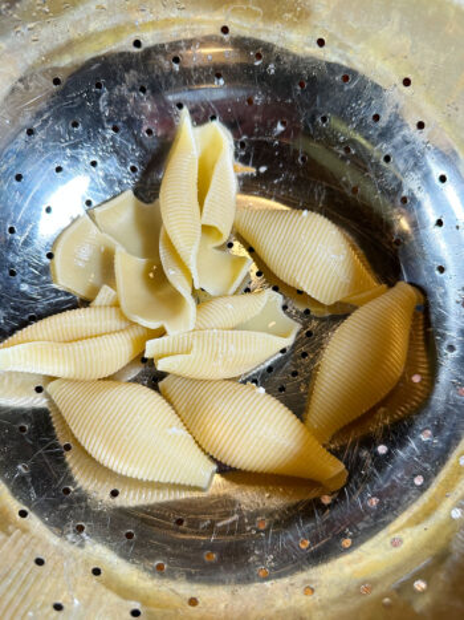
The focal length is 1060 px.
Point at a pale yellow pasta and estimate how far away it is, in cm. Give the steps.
Location: (251, 430)
Edges: (161, 384), (345, 479)
Span in pixels = sqrt((345 - 161)**2 + (479 - 384)**2) = 207 px
Real span ~ 6.5 cm
Distance = focal length * real span / span in pixels = 1060 * 6.5 / 207 = 33.3 cm
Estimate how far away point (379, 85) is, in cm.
38.2
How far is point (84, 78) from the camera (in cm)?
38.3
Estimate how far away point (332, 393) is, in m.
0.34
